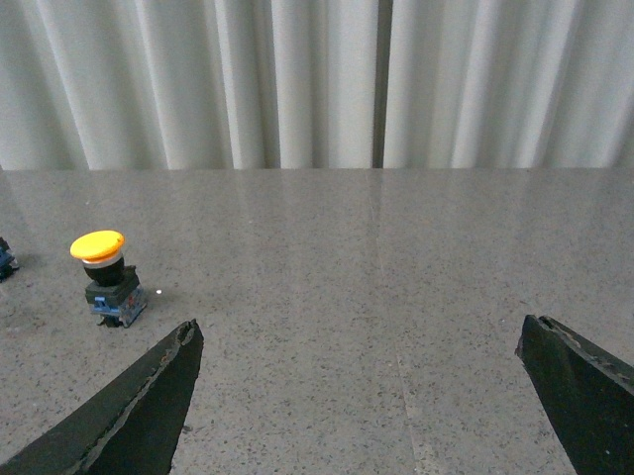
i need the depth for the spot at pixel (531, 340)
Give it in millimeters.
96mm
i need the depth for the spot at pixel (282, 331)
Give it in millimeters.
329mm
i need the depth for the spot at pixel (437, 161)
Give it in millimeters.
698mm
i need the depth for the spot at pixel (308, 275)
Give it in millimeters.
397mm
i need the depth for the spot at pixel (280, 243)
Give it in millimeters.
452mm
